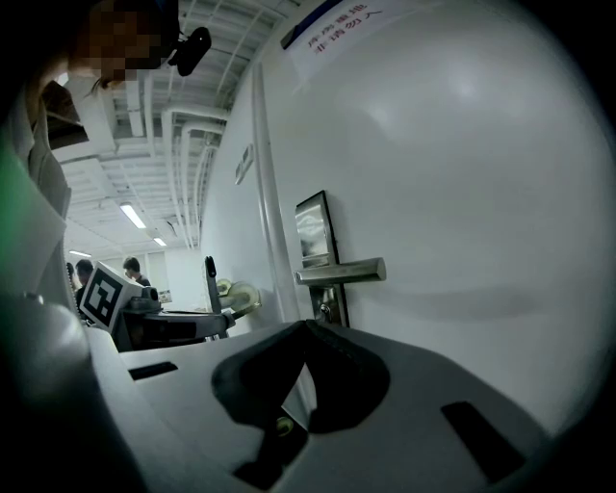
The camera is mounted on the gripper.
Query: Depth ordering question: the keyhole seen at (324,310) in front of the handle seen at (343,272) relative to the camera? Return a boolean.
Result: False
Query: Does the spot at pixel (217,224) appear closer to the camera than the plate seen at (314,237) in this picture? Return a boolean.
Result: False
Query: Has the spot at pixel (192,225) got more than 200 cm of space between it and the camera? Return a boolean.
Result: True
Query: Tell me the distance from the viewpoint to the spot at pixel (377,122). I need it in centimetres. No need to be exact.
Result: 15 cm.
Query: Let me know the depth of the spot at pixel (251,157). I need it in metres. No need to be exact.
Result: 0.48 m.
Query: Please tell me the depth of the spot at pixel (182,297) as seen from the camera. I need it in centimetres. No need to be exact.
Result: 379 cm.
